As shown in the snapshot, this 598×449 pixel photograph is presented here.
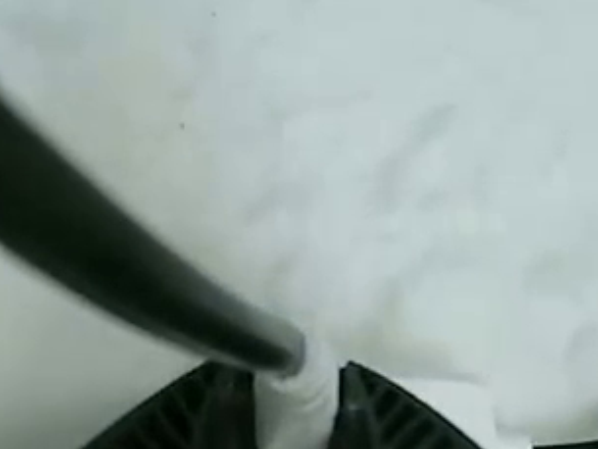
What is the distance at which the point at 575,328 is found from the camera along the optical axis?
17.7cm

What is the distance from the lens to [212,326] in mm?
80

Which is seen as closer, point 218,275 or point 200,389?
point 200,389

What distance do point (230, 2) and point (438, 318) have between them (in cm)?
8.9

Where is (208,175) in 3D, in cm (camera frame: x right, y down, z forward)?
(-1.9, -1.0, 18.7)

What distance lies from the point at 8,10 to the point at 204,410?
0.121 meters

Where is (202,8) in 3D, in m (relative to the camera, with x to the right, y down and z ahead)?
(-0.022, -0.049, 0.208)

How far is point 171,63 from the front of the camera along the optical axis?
20.0cm

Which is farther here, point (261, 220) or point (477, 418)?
point (261, 220)

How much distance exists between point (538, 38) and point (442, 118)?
0.117ft

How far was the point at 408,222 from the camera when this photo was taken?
186mm

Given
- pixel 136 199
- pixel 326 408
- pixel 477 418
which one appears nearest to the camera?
pixel 326 408

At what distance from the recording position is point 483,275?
0.181m

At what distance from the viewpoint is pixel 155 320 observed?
71 mm

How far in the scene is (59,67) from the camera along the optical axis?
0.643 ft

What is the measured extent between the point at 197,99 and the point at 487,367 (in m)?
0.085

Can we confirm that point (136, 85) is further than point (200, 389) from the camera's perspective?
Yes

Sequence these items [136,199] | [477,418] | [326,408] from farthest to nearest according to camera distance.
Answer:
[136,199] > [477,418] > [326,408]

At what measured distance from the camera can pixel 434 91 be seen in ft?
0.667

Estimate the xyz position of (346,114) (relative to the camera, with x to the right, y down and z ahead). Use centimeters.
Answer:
(1.0, -2.4, 19.8)

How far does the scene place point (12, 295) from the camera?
17.1 centimetres

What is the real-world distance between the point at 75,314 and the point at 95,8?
0.242 feet

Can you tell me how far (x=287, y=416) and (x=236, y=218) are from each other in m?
0.069
